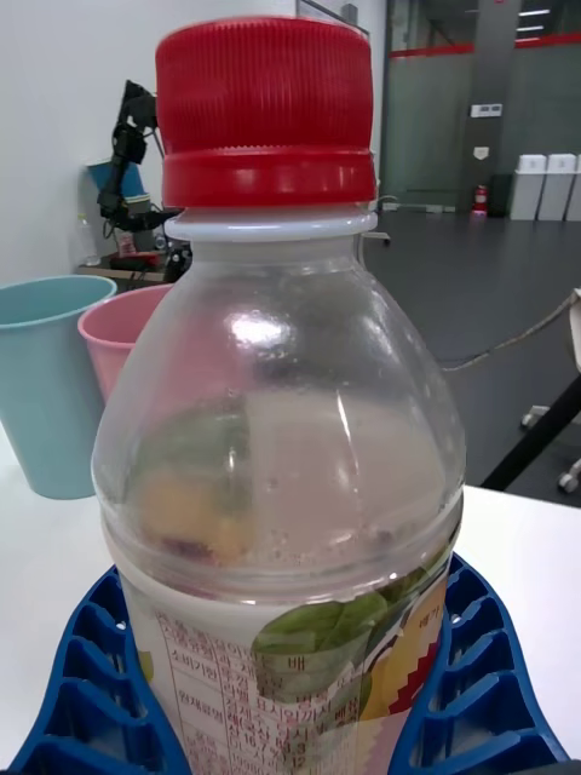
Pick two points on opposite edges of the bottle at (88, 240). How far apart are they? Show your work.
Real size ≈ 17.7 cm
Edge pixels: (88, 222), (88, 265)
Apparent size = 265 - 222 = 43 px
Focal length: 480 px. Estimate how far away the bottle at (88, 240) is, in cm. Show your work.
Depth = focal length × real size / apparent size = 480 × 17.7 / 43 = 197.6 cm
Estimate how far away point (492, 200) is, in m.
6.095
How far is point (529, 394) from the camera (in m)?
2.277
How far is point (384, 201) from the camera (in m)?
6.558
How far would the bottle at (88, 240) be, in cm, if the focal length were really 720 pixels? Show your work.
Depth = focal length × real size / apparent size = 720 × 17.7 / 43 = 296.4 cm
